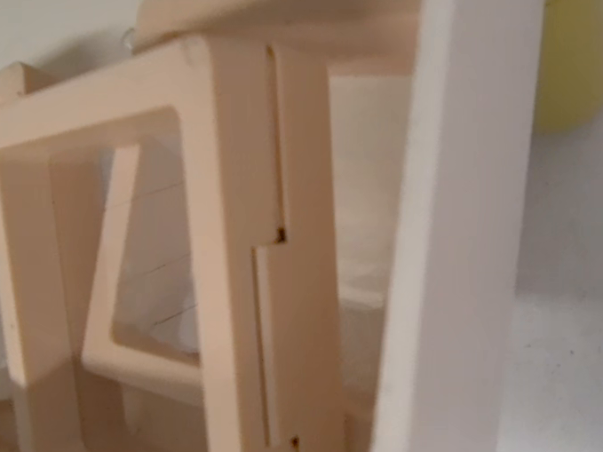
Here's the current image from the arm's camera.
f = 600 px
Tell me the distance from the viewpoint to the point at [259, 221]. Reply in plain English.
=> About 85 mm from the camera.
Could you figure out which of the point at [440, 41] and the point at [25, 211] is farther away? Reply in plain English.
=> Farther: the point at [25, 211]
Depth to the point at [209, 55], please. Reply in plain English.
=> 85 mm.
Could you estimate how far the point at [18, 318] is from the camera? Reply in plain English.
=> The camera is 116 mm from the point at [18, 318].
